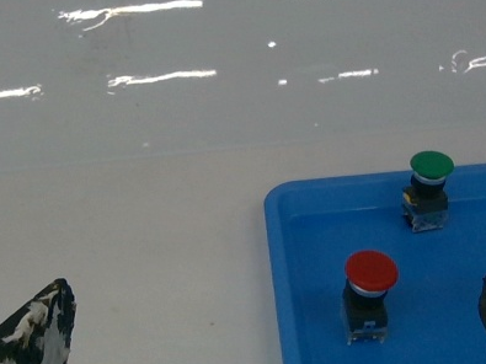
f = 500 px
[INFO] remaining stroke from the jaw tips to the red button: 20.3 centimeters
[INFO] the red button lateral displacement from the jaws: Right 9.0 centimeters
